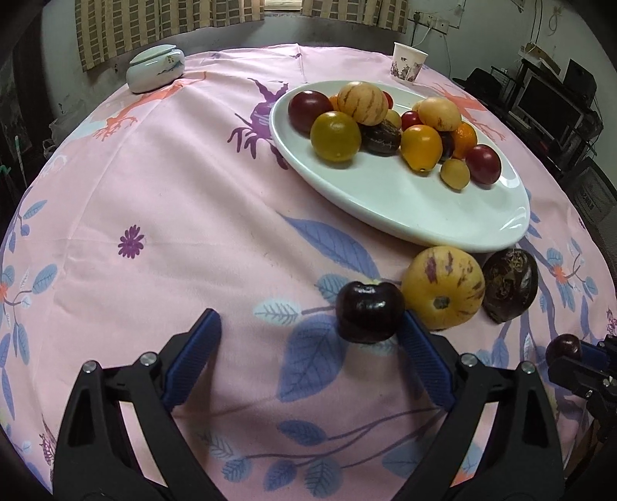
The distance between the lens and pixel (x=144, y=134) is two hundred thirteen millimetres.
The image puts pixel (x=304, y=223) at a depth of one hundred forty-nine millimetres.
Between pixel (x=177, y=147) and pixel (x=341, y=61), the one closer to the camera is pixel (x=177, y=147).
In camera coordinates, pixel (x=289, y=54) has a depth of four hundred eighteen millimetres.
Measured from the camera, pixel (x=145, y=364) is sixty-two millimetres away.
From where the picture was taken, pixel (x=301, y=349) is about one hundred nine millimetres away.
